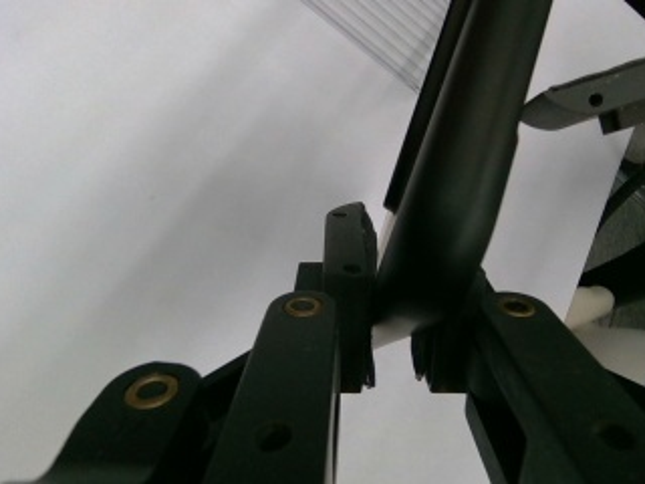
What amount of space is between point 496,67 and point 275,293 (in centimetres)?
19.5

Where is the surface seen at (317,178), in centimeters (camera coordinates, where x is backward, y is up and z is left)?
(-26.6, 3.8, 0.3)

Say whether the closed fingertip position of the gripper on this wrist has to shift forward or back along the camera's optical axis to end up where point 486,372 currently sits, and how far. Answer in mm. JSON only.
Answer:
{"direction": "back", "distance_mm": 36}

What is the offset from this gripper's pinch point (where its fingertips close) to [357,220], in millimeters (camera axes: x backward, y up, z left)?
(-3, 7, 9)

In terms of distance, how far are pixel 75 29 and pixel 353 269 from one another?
0.787 feet

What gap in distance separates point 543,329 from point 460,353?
0.059ft

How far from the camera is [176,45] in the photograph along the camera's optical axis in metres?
0.258

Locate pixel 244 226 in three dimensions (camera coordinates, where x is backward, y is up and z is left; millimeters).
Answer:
(-248, 8, 43)

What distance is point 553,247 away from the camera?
0.309 m

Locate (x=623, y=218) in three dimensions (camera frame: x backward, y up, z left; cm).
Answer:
(-123.7, 6.9, -90.1)

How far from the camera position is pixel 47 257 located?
0.716 ft

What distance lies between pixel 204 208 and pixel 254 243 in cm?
3.3

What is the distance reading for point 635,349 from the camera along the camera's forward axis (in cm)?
31.2

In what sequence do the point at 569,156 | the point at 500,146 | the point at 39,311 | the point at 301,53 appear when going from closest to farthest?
the point at 500,146 < the point at 39,311 < the point at 301,53 < the point at 569,156

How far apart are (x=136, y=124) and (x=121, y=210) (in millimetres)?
49

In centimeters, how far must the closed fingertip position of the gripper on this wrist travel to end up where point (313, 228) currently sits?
15.0

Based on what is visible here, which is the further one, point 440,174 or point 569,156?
point 569,156

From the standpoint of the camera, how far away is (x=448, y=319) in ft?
0.255

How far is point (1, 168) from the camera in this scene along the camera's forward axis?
0.221 metres

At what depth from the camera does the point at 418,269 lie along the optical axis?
0.232ft

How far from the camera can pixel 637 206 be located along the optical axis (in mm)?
1264

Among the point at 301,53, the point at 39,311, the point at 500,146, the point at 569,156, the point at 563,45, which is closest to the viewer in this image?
the point at 500,146

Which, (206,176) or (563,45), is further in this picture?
(563,45)

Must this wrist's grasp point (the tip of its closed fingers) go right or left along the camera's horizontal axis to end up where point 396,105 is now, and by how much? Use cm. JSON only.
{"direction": "right", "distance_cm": 3.2}

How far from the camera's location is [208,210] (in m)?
0.244

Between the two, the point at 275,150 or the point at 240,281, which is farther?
the point at 275,150

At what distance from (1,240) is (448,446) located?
0.259 metres
